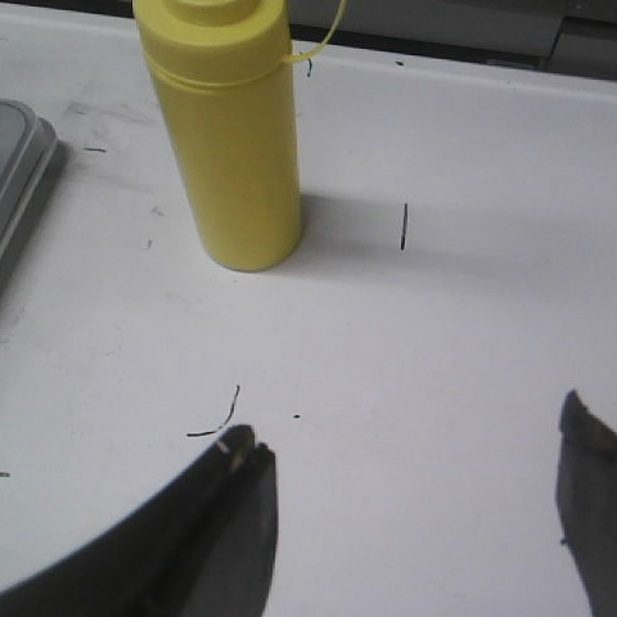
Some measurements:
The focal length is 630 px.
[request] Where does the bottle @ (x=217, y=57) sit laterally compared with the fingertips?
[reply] left by 0.077 meters
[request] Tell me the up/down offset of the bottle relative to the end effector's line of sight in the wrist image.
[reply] up by 0.070 meters
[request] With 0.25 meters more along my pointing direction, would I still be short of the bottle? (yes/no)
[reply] no
